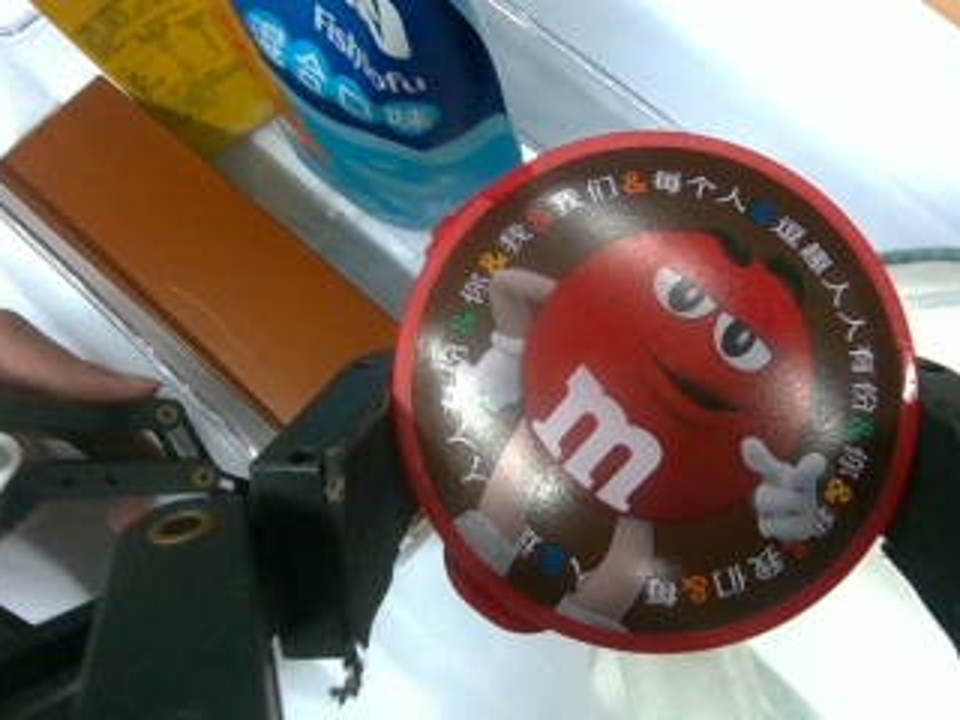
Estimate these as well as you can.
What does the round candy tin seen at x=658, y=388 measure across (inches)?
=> 2.6 inches.
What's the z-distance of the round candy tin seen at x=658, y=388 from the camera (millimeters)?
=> 82 millimeters.
